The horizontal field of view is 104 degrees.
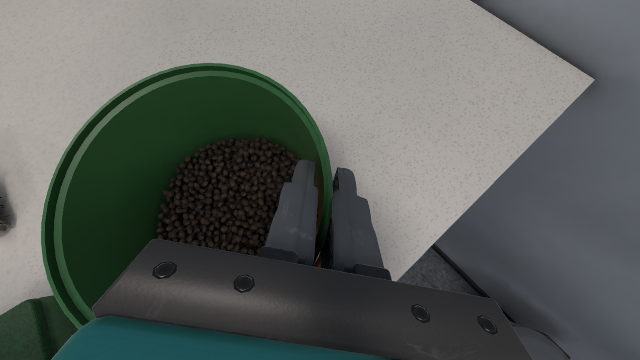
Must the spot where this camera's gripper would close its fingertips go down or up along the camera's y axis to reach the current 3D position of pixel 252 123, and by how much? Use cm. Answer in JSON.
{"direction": "up", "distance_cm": 4.6}

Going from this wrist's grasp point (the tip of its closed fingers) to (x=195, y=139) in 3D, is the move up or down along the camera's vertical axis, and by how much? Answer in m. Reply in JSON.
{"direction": "up", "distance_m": 0.035}

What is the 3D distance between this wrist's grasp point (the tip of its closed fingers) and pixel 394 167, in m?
0.109

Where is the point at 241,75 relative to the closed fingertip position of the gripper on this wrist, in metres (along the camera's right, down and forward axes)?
(-0.047, -0.064, -0.007)

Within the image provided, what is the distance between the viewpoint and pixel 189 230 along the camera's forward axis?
7.43 inches

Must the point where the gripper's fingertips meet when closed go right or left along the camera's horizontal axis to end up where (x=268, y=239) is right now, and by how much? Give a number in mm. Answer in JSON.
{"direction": "left", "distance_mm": 18}

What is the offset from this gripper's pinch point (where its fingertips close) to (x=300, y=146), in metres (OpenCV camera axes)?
(-0.015, -0.026, 0.022)

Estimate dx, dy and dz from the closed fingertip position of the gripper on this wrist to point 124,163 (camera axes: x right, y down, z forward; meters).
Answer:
(-0.130, -0.013, 0.012)

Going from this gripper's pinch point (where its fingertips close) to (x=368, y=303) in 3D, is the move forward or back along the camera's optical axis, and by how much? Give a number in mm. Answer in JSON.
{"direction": "back", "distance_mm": 93}

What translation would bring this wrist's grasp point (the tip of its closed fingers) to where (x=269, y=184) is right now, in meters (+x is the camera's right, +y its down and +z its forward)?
(-0.041, 0.001, 0.045)

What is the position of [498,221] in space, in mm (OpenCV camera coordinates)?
(395, 92, 553)

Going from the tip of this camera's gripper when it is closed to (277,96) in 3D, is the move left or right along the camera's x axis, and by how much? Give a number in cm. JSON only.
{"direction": "left", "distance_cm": 2.5}

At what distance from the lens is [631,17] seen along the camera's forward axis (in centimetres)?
20.1

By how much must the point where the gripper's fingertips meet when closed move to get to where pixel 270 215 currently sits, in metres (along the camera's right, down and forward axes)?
(-0.038, 0.024, 0.033)

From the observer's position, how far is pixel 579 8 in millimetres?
221

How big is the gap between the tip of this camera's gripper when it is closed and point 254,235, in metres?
0.071

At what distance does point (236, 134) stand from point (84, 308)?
5.51 inches

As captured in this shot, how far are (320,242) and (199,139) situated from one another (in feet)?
0.470

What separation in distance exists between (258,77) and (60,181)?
122mm

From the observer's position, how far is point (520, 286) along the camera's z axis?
693mm
